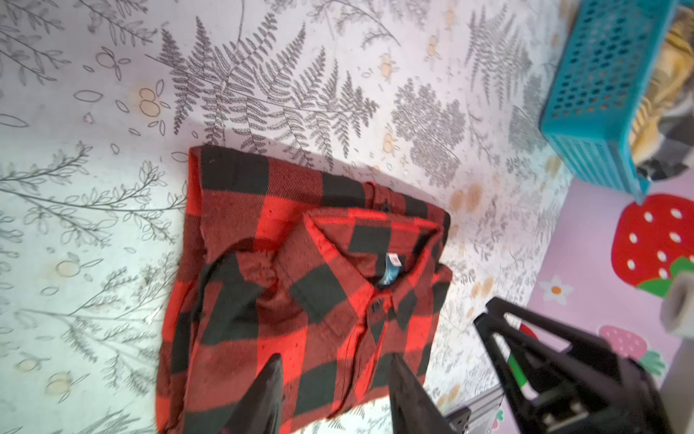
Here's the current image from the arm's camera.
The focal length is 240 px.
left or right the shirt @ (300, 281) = left
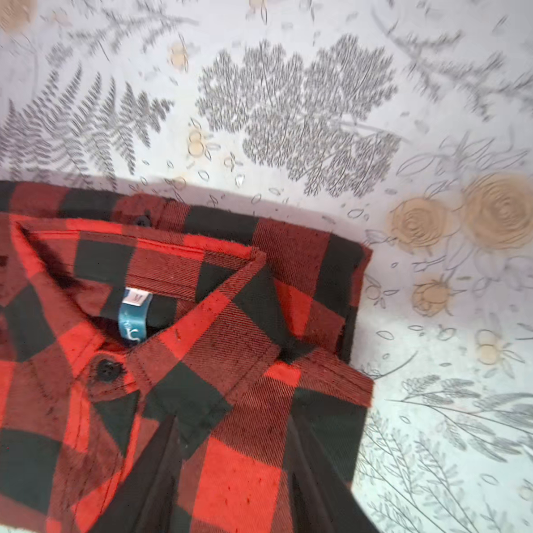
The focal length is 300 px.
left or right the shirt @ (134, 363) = left
